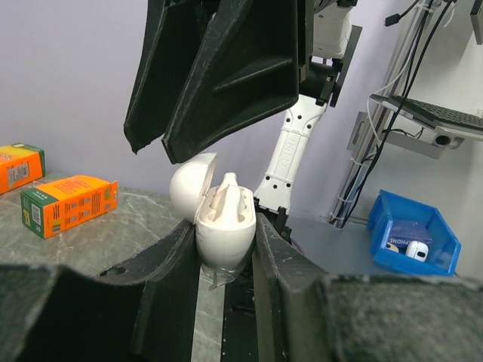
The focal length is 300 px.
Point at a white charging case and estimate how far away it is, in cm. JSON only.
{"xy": [220, 210], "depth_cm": 11.3}
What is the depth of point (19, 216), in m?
0.564
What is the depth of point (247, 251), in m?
0.114
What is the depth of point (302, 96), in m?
0.479
